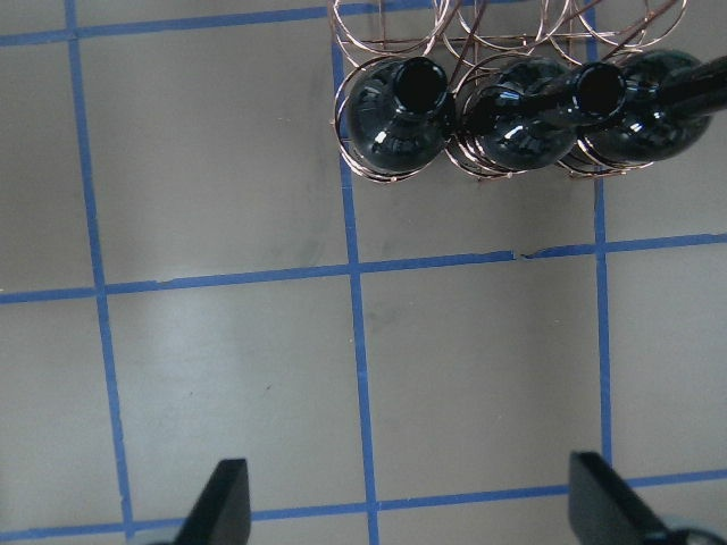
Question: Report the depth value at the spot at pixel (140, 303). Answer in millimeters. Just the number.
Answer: 505

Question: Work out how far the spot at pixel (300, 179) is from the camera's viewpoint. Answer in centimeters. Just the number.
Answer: 49.6

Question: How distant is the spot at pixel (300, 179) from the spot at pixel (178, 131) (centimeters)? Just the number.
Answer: 12.2

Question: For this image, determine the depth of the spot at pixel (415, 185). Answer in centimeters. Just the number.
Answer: 49.8

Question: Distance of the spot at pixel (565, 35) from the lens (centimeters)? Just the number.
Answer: 48.3

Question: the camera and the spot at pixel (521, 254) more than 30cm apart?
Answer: Yes

